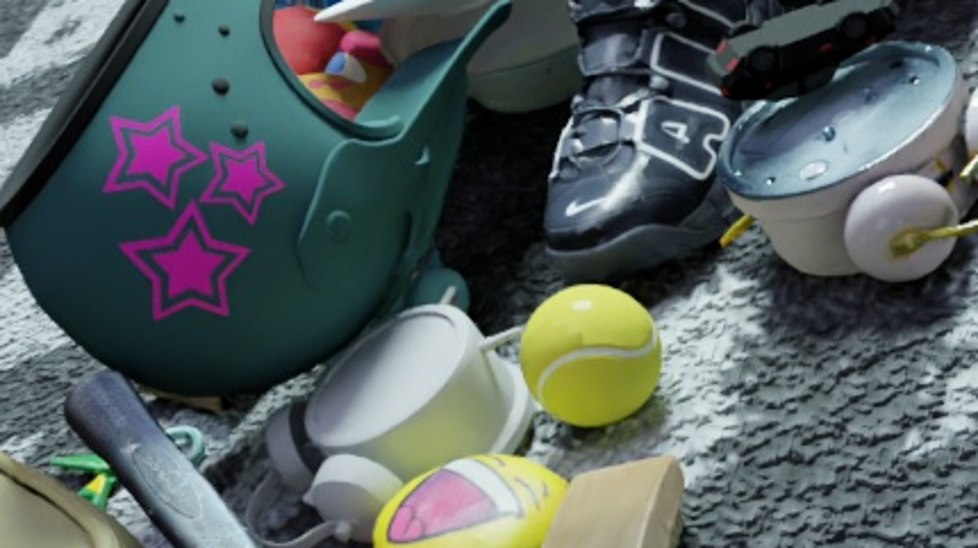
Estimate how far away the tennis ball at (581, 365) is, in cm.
96.4
